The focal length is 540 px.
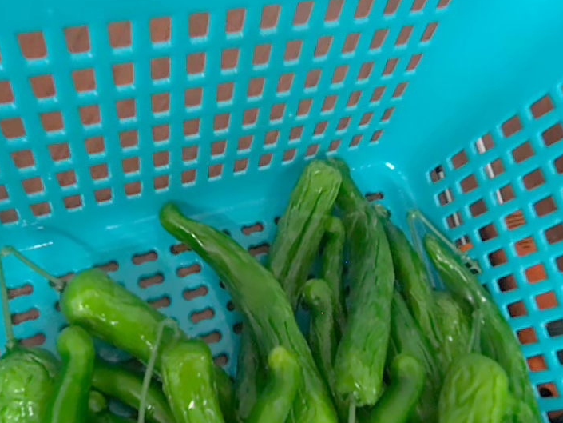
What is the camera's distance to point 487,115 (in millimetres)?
216

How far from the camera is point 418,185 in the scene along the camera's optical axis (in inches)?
9.91

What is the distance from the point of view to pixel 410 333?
0.662 feet

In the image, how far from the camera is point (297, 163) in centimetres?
23.5

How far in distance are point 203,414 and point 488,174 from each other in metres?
0.144

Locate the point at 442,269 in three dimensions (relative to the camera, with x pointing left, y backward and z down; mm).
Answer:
(-68, -221, 23)

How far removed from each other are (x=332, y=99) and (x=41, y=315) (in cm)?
13.2

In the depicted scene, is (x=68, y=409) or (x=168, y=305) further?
(x=168, y=305)

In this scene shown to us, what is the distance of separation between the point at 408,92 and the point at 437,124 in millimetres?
21

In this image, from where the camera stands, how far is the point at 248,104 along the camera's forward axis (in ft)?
0.629

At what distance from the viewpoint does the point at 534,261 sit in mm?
206

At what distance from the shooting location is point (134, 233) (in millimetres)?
218

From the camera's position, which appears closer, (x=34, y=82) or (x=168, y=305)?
(x=34, y=82)

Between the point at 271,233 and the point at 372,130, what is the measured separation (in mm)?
62

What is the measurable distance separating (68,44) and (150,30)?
0.074 feet

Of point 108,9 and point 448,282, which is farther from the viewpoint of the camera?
point 448,282

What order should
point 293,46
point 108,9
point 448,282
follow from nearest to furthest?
point 108,9, point 293,46, point 448,282

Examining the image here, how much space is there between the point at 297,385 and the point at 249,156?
0.281 ft

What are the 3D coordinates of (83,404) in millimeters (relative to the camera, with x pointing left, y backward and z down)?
(63, -173, 58)

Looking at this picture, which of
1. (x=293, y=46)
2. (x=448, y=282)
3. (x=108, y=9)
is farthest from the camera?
(x=448, y=282)

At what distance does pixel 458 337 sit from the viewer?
0.208 meters

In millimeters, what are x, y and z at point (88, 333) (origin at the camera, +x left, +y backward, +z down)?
(63, -179, 38)

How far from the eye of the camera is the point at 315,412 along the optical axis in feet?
0.589
